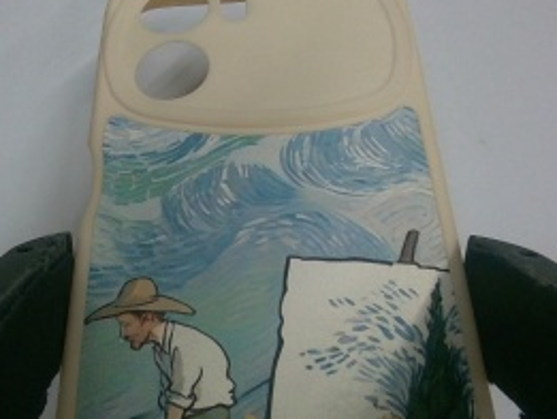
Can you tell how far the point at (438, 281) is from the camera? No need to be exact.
8 centimeters

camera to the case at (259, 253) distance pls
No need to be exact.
8 centimeters

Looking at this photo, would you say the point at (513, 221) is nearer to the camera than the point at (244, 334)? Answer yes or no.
no

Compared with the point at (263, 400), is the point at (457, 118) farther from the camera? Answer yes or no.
yes

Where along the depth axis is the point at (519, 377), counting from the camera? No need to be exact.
8 centimeters

